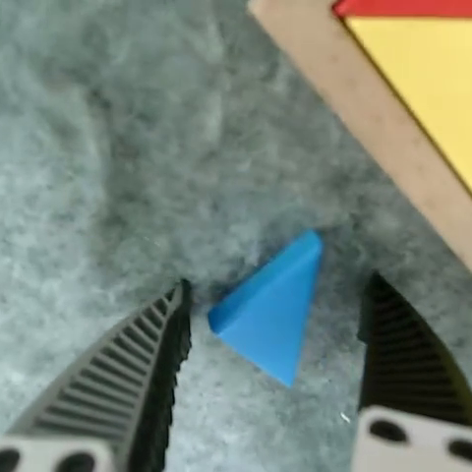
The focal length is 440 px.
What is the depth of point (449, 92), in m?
0.088
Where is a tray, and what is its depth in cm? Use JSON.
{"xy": [399, 147], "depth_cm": 9.5}
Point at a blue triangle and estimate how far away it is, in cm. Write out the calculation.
Pixel: (271, 315)
Edges: (230, 293), (309, 309)
Size in the image = √((309 − 230)² + (309 − 293)²) = 81 px
Real size ≈ 2.1 cm
Depth = focal length × real size ÷ size in the image = 440 × 2.1 ÷ 81 = 11.4 cm
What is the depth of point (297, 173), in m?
0.103
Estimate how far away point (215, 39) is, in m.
0.087
